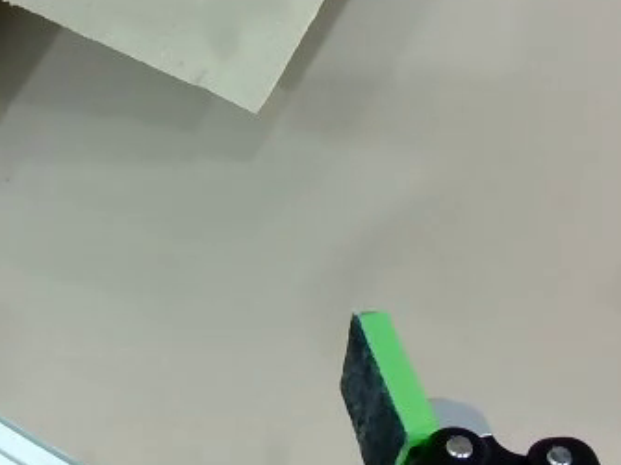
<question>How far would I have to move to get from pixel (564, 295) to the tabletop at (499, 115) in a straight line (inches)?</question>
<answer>3.7 inches</answer>
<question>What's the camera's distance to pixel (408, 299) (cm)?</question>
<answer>31.3 centimetres</answer>
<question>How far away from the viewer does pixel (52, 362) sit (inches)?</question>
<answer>12.6 inches</answer>
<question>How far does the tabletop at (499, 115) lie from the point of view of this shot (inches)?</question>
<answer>11.5 inches</answer>
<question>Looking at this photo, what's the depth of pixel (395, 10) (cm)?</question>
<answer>28.0 centimetres</answer>
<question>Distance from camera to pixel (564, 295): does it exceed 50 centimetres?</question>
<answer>no</answer>
